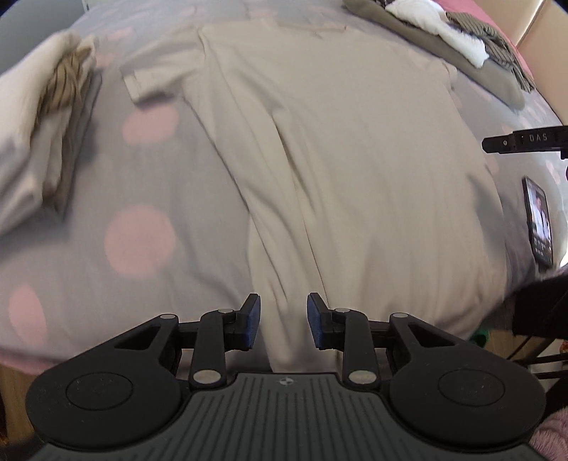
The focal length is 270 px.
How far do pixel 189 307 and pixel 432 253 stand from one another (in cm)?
23.8

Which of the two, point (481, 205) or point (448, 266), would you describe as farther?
point (481, 205)

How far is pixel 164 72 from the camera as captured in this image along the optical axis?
0.994 feet

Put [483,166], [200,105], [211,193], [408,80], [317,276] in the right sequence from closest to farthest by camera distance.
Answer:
1. [317,276]
2. [211,193]
3. [200,105]
4. [483,166]
5. [408,80]

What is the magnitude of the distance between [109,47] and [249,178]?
19.88 inches

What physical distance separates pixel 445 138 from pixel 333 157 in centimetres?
20.5

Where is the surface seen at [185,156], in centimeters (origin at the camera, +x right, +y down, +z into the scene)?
(-10.4, -8.4, 25.1)

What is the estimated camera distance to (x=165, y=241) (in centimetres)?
22.0

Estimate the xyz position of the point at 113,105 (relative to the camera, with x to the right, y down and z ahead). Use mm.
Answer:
(-246, -187, 281)

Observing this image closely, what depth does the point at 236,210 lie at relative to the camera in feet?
0.765

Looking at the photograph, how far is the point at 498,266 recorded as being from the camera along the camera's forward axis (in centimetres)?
24.9

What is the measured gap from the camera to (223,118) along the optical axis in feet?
0.867

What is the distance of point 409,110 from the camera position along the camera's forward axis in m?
0.329

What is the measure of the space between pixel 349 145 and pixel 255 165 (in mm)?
107

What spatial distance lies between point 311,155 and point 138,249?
0.192 meters

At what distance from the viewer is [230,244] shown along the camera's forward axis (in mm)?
222

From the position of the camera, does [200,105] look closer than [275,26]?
Yes

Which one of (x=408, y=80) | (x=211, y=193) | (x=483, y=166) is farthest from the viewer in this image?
(x=408, y=80)

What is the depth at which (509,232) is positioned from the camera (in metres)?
0.274

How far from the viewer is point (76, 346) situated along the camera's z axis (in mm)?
177

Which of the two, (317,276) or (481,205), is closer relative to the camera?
(317,276)

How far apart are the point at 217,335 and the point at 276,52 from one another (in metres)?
0.412

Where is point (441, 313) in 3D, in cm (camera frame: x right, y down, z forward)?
(15.2, 7.5, 22.0)
